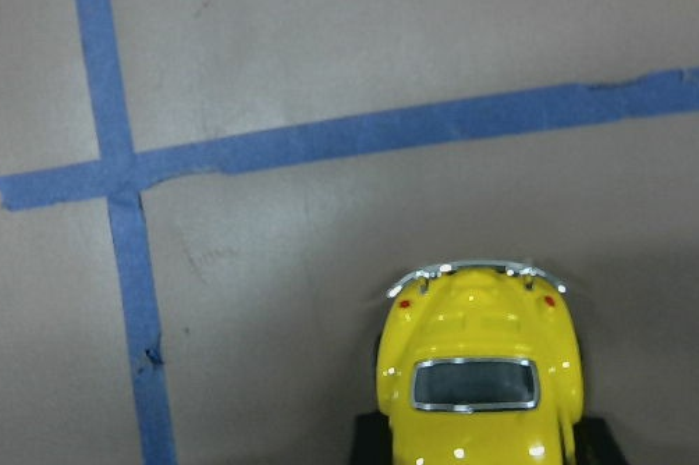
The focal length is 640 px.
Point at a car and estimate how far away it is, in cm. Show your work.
Position in the image: (478, 371)
Endpoints: (379, 407), (582, 407)
Size in the image = 582 - 379 = 203 px
True size ≈ 4.5 cm
Depth = focal length * true size / size in the image = 640 * 4.5 / 203 = 14.2 cm
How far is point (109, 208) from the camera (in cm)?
17.4
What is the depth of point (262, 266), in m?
0.168
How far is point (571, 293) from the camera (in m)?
0.155
